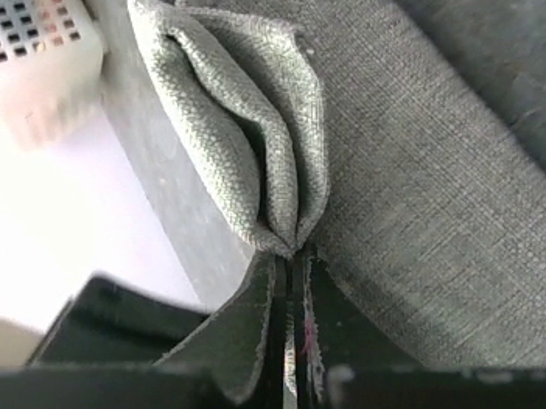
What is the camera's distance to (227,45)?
130 mm

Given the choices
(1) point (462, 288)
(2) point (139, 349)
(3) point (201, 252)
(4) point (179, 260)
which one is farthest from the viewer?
(4) point (179, 260)

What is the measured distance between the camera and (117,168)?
714 mm

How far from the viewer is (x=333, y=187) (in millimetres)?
135

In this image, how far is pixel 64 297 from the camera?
2.296 feet

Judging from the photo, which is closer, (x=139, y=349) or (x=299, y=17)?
(x=299, y=17)

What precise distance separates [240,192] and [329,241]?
0.024m

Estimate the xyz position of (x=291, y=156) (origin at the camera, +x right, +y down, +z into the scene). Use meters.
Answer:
(0.004, -0.010, 0.129)

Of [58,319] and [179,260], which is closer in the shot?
[58,319]

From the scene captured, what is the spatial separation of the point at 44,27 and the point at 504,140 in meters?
0.399

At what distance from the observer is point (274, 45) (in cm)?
12.3

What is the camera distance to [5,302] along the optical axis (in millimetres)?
680

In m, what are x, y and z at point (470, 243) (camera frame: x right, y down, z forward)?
(0.040, 0.008, 0.122)

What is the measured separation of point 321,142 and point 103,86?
50.0cm

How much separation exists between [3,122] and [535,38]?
41.7 cm

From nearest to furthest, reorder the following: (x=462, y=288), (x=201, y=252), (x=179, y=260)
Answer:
(x=462, y=288) < (x=201, y=252) < (x=179, y=260)

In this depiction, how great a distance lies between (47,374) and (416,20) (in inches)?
5.22

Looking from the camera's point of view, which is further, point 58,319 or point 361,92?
point 58,319

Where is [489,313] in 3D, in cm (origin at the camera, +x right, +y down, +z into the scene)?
(4.4, 2.2, 12.3)

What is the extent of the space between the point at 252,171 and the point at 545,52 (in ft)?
0.212

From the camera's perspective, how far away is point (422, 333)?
0.131 meters

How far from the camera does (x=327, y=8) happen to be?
0.134m

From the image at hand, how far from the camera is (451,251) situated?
12.4 centimetres
